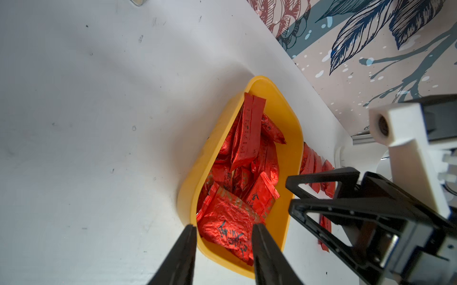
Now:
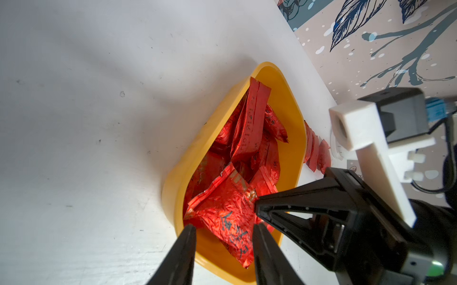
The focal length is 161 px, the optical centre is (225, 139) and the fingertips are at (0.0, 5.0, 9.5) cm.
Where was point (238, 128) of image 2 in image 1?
[237, 138]
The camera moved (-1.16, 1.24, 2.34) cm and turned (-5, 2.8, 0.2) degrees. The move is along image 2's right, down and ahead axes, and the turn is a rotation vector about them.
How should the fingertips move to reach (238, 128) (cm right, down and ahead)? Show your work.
Same point in image 1: (237, 138)
Lens distortion: small, but non-square pixels can throw off triangulation
Depth ≈ 20.0 cm
Right of the camera ≈ 1.6 cm
Down from the camera ≈ -1.2 cm
Offset = (right, down, depth) - fingertips = (1.6, -1.2, 20.0) - (0.0, 5.0, 9.5) = (1.6, -6.2, 10.5) cm
Is that point where the fingertips would close? no
